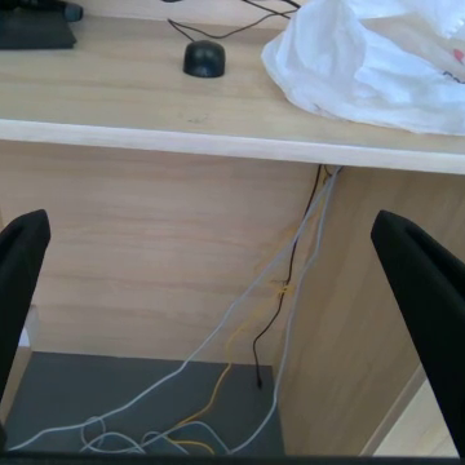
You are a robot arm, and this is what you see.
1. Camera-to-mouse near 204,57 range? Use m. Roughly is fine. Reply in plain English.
The distance between the lens and the mouse near 204,57 is 0.52 m.
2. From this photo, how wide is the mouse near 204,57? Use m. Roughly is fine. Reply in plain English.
The mouse near 204,57 measures 0.05 m across.
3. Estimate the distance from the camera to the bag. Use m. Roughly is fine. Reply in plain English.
Measured from the camera, the bag is 0.35 m away.
